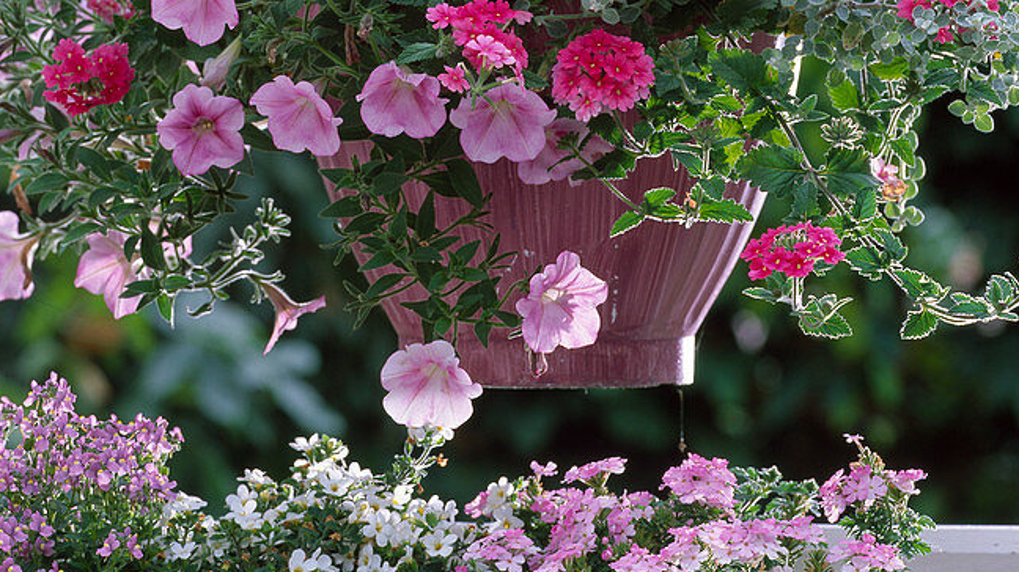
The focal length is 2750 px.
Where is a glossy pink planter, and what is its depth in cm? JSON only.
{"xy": [628, 264], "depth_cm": 158.1}
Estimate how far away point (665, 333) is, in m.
1.610
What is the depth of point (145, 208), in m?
1.535
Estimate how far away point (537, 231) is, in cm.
155.6
